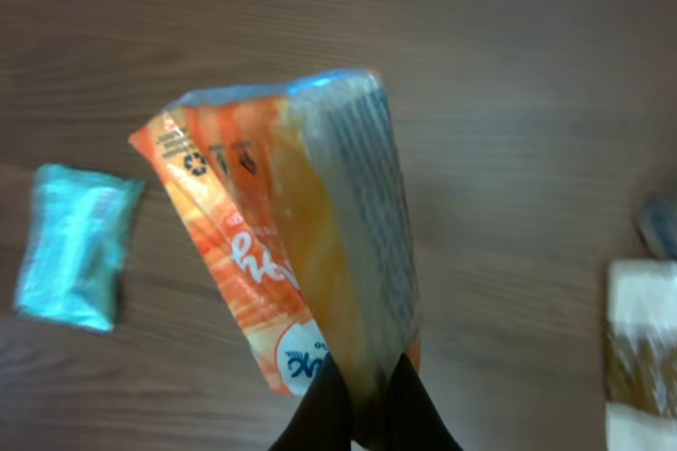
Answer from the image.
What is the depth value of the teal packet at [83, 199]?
33.0cm.
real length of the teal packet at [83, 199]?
12.5cm.
